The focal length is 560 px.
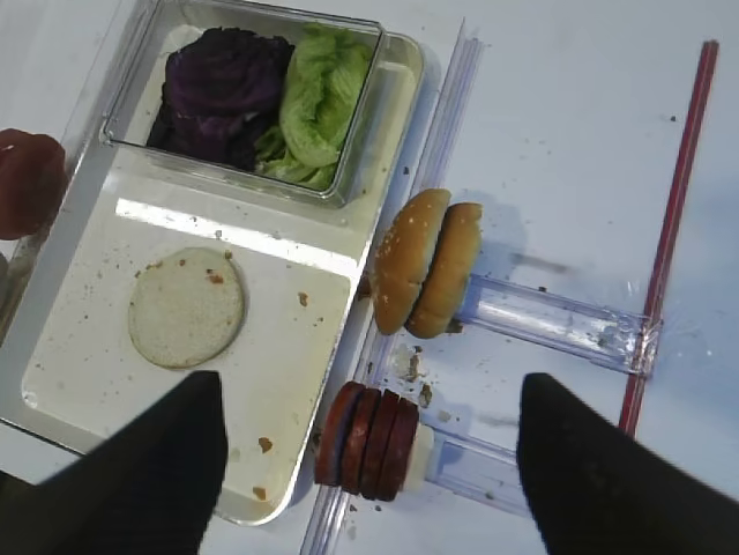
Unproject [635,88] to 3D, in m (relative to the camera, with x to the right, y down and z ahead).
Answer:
(0.193, -0.126, 0.416)

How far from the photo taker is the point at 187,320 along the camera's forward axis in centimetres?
42.5

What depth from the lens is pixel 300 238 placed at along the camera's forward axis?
43.5 cm

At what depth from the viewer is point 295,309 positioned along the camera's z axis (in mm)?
423

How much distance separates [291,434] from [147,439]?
329mm

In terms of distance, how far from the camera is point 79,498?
0.07 meters

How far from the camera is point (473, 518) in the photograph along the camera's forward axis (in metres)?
0.37

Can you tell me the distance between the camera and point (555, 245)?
15.74 inches

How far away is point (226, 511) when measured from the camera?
38.7cm

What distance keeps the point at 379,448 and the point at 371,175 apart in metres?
0.20

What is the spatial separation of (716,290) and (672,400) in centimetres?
7.8

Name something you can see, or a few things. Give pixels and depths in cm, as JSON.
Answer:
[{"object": "meat patties", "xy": [370, 434], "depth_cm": 33.3}]

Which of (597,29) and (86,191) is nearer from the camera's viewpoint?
(597,29)

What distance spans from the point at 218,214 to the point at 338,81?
5.57 inches

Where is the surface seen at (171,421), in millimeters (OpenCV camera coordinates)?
(-33, 27, 94)

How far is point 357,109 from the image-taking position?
1.312ft

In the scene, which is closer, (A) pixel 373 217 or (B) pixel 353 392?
(B) pixel 353 392
